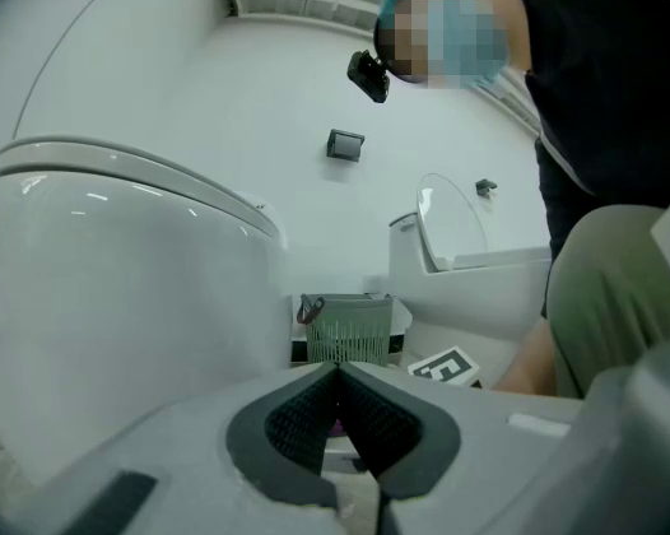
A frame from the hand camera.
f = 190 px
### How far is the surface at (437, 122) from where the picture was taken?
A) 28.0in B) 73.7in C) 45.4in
C

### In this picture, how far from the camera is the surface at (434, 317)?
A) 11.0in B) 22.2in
B

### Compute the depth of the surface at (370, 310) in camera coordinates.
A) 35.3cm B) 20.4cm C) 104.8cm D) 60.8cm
D

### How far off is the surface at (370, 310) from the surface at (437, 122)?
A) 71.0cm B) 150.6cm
B

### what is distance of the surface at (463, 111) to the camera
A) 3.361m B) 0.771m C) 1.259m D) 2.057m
C

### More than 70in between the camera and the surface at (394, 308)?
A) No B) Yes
A

